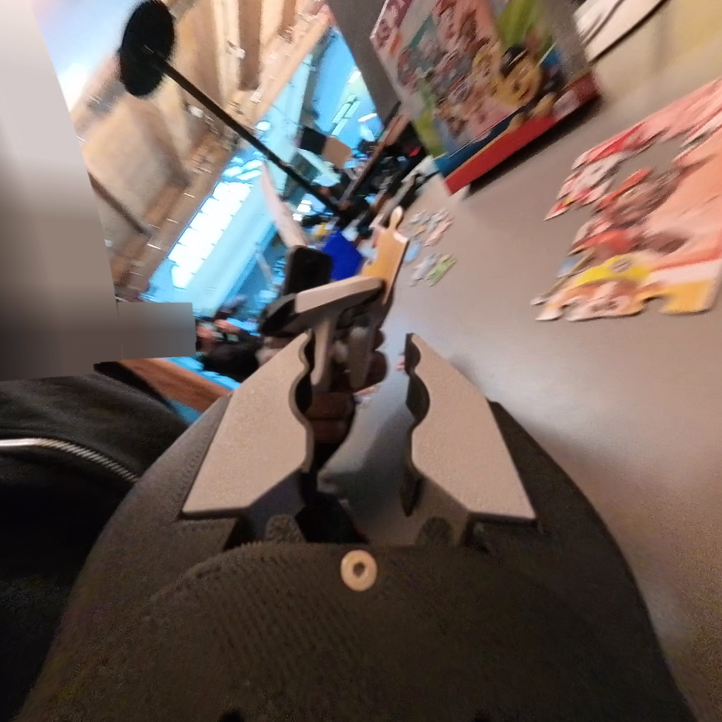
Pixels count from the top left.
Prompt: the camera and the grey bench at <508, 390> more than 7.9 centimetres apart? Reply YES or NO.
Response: YES

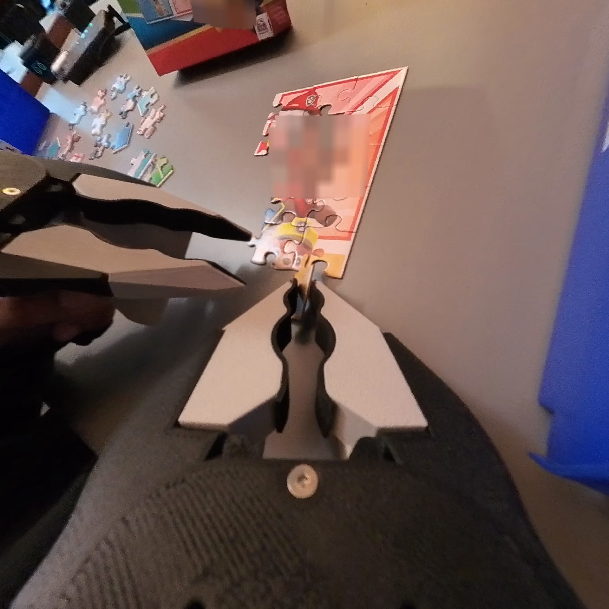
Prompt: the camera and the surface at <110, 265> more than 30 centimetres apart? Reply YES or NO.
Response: NO

